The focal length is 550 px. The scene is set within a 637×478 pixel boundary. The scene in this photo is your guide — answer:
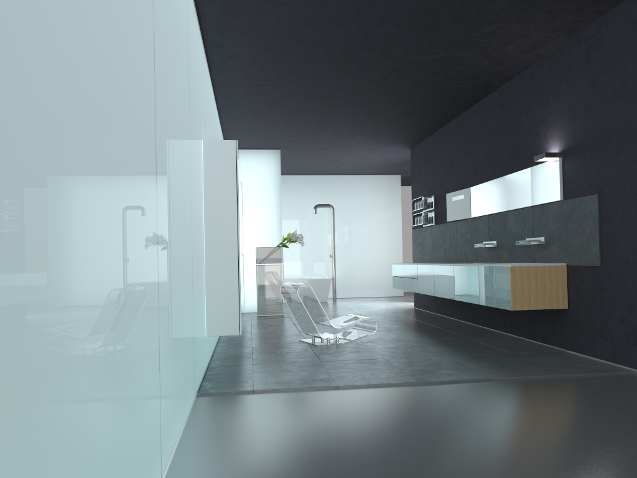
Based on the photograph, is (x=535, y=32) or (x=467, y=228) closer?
(x=535, y=32)

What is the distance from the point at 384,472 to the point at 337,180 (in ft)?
46.5

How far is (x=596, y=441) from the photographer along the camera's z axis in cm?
356

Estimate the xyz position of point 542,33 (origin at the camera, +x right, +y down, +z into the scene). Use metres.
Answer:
(2.63, -2.55, 6.48)

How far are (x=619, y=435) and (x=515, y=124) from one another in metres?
5.40

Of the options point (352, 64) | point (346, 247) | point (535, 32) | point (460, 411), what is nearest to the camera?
point (460, 411)

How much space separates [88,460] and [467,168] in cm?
904

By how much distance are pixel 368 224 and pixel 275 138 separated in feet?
19.7

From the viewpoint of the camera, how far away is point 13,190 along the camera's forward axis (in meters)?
1.19

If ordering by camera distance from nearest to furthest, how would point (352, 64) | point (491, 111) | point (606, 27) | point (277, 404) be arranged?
point (277, 404) < point (606, 27) < point (352, 64) < point (491, 111)

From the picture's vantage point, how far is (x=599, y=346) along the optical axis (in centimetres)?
618

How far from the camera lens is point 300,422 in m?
4.11

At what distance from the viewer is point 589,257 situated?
631cm

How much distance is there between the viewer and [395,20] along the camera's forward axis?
19.7 feet

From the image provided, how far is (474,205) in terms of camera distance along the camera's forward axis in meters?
9.43

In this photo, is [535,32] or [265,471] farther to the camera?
[535,32]

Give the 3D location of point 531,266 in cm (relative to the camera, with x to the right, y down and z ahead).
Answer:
(260, 19, 672)

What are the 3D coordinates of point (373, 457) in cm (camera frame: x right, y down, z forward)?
(34, 126, 336)

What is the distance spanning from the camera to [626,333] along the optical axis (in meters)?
5.74

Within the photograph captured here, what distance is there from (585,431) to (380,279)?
1320 centimetres

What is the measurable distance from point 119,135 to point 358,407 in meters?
3.10

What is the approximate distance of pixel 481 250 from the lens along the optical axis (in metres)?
9.23

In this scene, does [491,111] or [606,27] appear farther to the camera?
[491,111]
